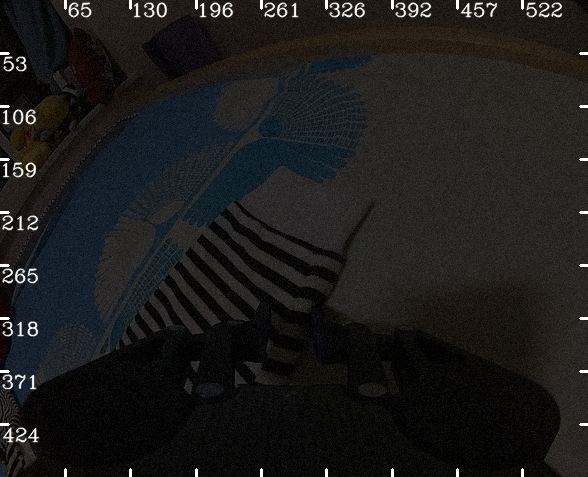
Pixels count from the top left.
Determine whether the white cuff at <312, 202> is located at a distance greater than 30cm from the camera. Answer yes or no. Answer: no
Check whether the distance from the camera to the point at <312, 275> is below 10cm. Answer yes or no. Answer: no
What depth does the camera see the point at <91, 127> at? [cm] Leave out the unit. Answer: 80.6
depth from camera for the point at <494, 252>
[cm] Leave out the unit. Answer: 14.0
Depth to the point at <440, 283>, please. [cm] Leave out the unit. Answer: 14.6
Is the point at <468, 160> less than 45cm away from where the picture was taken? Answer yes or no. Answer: yes
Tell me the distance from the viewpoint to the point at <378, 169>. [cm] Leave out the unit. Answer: 21.2
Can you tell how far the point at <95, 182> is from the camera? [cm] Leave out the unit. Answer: 52.9
